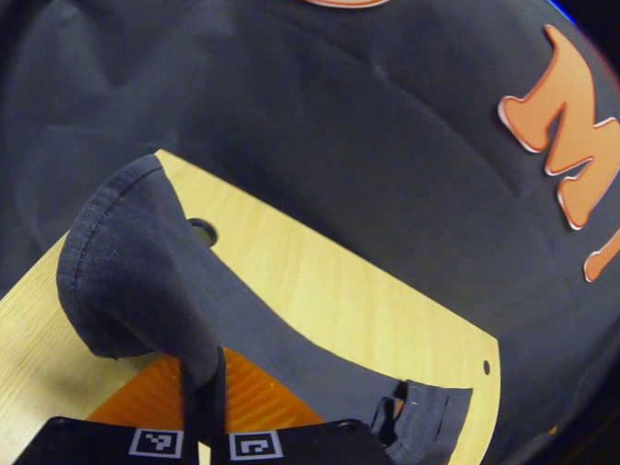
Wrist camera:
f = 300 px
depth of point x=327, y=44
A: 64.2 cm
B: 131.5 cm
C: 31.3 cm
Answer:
C
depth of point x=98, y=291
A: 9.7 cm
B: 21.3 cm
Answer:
A
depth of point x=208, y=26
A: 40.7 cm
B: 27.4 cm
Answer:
B
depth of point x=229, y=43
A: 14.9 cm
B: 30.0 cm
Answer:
B
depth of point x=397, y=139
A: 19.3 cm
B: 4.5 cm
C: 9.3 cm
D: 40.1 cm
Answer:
D
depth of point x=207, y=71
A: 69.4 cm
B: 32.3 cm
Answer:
B
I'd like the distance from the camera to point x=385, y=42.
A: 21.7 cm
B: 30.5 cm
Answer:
B
